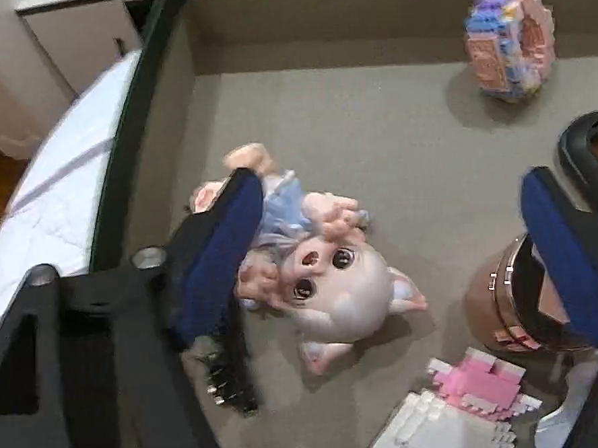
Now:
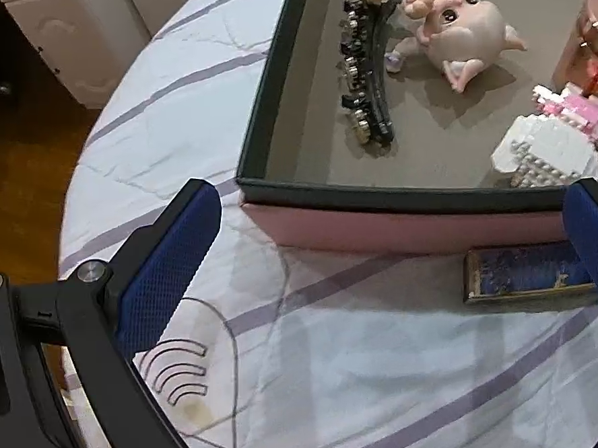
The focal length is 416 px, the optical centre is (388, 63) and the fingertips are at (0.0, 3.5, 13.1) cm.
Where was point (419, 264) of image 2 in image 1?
out of view
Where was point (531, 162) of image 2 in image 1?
out of view
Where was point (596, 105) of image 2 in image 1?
[510, 378]
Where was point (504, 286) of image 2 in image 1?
out of view
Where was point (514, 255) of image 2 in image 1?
out of view
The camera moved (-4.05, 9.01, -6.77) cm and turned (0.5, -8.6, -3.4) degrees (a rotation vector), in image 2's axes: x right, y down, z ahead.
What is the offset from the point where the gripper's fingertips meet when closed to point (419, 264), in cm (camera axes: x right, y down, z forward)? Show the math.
In image 1: out of view, so can't triangulate
Depth by eye ≈ 14.9 cm
Right of the camera ≈ 1.2 cm
Down from the camera ≈ 7.9 cm
From the fingertips = (right, down, depth) - fingertips = (1.2, 7.9, 14.9) - (0.0, 3.5, 13.1) = (1.2, 4.4, 1.8) cm
Is that point where the fingertips would close? no
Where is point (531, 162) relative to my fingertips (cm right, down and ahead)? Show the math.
In image 1: out of view, so can't triangulate
Depth by eye ≈ 15.0 cm
Right of the camera ≈ 5.5 cm
Down from the camera ≈ 3.8 cm
From the fingertips = (right, down, depth) - fingertips = (5.5, 3.8, 15.0) - (0.0, 3.5, 13.1) = (5.5, 0.3, 1.9) cm
Is that point where the fingertips would close? no
